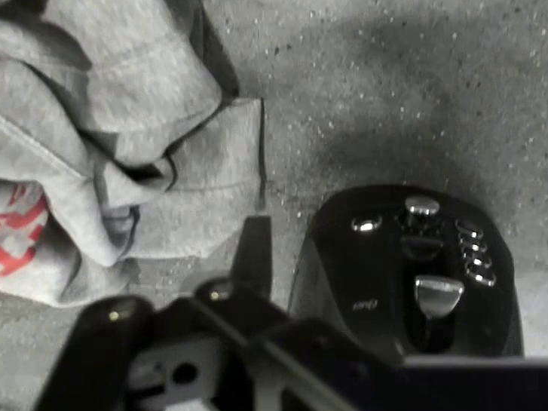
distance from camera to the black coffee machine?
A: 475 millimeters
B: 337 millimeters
B
